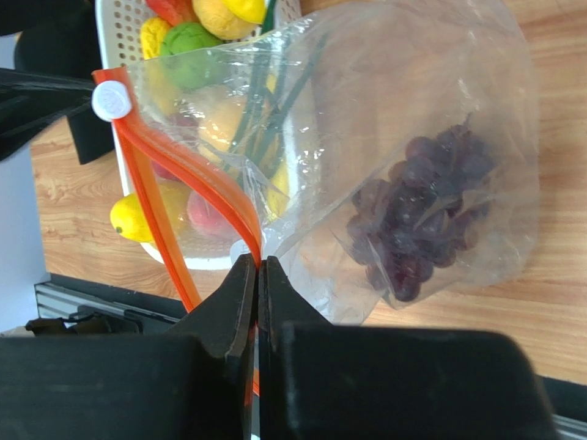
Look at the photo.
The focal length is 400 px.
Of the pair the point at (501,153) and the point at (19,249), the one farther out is the point at (19,249).
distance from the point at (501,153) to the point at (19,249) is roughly 90.1 cm
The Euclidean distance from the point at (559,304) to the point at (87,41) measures 61.4 cm.
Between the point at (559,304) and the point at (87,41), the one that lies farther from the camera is the point at (87,41).
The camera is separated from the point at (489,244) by 30.4 cm.
